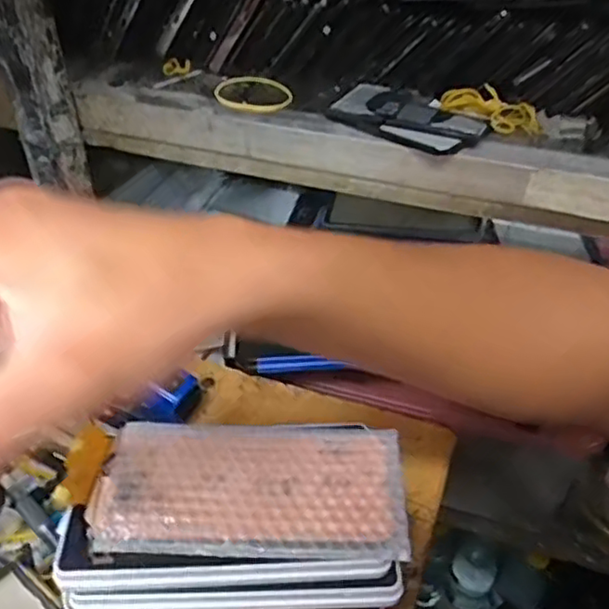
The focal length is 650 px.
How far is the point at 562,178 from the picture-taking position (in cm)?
35.6

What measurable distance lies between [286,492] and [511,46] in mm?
293

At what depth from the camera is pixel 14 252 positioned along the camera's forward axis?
19.3cm

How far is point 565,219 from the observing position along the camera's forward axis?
37.1 centimetres

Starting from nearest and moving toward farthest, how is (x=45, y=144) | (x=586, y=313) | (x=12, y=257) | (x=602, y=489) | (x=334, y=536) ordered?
(x=12, y=257) < (x=586, y=313) < (x=334, y=536) < (x=45, y=144) < (x=602, y=489)

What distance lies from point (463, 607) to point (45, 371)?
36.41 inches

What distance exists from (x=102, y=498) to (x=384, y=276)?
8.62 inches

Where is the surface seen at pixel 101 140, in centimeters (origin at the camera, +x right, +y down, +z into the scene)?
(-14.3, -11.5, 45.7)

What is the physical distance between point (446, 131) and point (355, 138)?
0.178 feet

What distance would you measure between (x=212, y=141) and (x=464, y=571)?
74.4 centimetres

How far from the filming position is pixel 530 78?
392 mm

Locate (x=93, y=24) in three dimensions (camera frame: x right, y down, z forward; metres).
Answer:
(-0.153, -0.203, 0.470)

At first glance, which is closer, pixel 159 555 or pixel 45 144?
pixel 159 555

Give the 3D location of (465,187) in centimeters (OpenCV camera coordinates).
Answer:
(9.4, -6.8, 37.9)

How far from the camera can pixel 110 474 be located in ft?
1.238

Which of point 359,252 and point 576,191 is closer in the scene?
point 359,252

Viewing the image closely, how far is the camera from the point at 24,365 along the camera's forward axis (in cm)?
17.2

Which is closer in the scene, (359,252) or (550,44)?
(359,252)

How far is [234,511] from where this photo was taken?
0.355m

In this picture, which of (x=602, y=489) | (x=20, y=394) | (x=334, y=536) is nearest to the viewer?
(x=20, y=394)

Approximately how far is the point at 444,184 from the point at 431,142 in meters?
0.028

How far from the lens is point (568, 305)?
1.031ft

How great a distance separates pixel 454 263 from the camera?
285 millimetres
